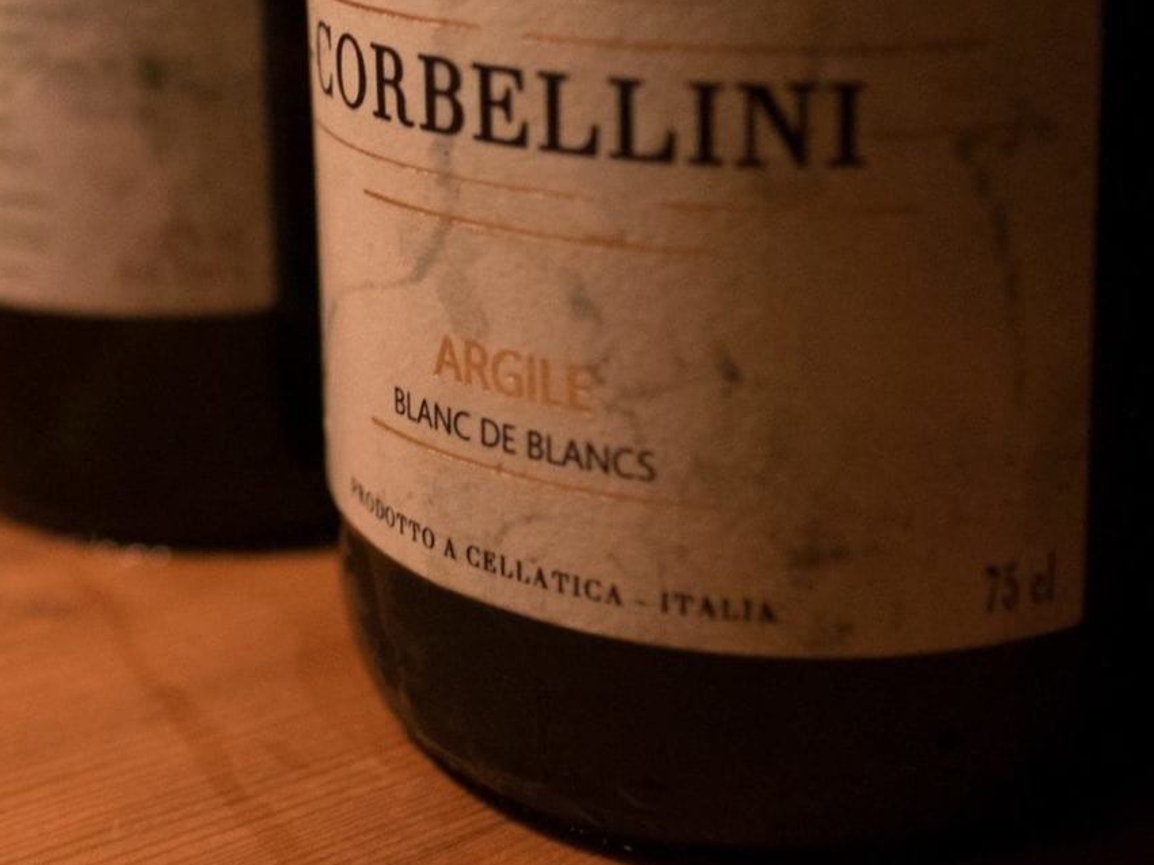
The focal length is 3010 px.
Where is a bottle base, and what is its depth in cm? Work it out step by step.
Position in the image: (745, 734)
Endpoints: (377, 685), (1145, 759)
Apparent size = sqrt((1145 - 377)^2 + (759 - 685)^2) = 772 px
Physical size: about 7.4 cm
Distance from the camera = focal length * physical size / apparent size = 3010 * 7.4 / 772 = 28.9 cm
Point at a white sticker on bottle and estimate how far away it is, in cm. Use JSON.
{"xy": [713, 126], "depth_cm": 27.6}
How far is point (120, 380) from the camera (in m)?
0.38
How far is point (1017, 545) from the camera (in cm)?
28.5
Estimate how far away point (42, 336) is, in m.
0.39
